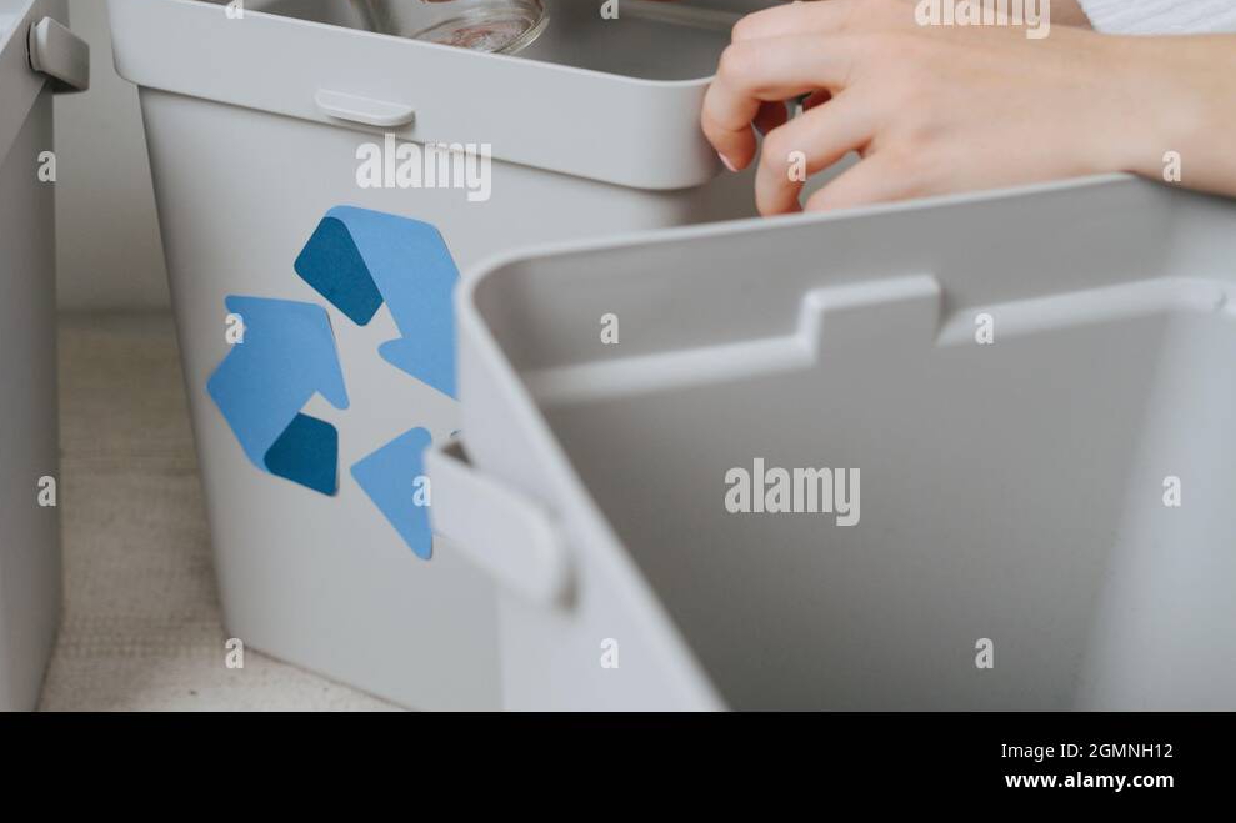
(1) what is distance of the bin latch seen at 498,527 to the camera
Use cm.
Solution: 62.1 centimetres, roughly.
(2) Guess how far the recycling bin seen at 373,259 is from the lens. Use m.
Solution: It's about 0.900 metres away.
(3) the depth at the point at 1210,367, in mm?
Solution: Maybe 733 millimetres.
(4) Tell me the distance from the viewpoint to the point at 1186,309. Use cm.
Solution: Somewhere near 72.8 centimetres.
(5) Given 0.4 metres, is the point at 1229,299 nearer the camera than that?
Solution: No
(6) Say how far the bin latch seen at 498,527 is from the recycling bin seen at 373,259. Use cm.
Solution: 28.9 centimetres
